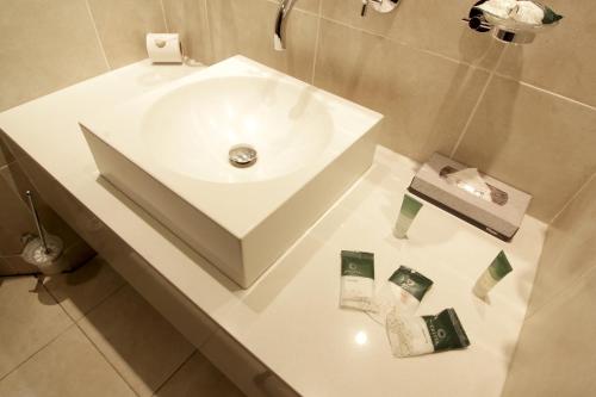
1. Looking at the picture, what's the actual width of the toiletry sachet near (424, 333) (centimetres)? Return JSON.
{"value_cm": 5.9}
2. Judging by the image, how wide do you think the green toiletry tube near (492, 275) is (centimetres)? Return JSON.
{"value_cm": 3.0}
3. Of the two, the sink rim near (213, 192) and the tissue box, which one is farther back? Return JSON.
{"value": "tissue box"}
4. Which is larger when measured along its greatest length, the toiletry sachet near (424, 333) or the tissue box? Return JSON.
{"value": "tissue box"}
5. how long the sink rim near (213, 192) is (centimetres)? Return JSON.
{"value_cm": 49.2}
